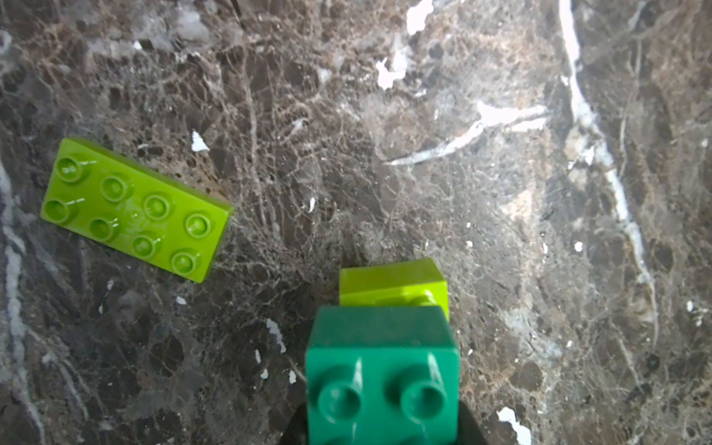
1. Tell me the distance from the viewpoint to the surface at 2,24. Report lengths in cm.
Estimated at 13.5cm.
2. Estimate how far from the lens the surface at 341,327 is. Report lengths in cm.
About 8.1cm from the camera.
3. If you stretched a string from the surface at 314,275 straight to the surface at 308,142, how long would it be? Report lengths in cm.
approx 5.5cm
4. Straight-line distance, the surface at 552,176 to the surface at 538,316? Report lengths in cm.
They're about 6.5cm apart.
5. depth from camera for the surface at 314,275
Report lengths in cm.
Its depth is about 16.3cm.
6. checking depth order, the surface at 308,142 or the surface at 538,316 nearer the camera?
The surface at 308,142 is closer.
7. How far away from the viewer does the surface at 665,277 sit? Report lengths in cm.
Roughly 17.0cm from the viewpoint.
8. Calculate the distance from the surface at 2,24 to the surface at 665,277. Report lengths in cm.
It's about 30.0cm.
